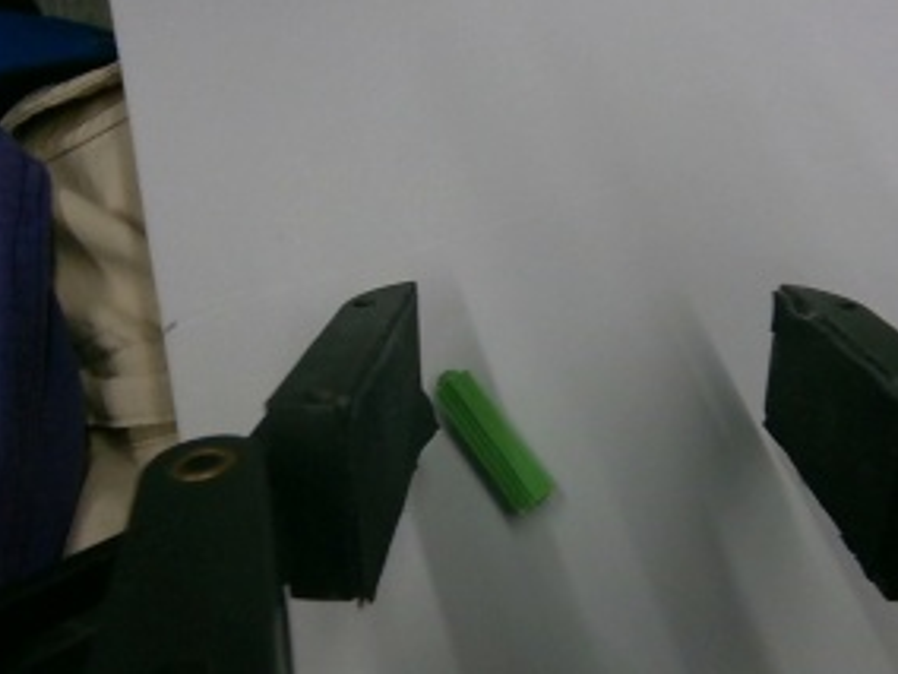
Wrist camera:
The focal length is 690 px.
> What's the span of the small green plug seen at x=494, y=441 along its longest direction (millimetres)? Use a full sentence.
Measured along its longest side, the small green plug seen at x=494, y=441 is about 26 mm.
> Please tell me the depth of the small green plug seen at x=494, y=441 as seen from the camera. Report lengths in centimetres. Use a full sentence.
Seen from the camera, the small green plug seen at x=494, y=441 lies at a depth of 11 cm.
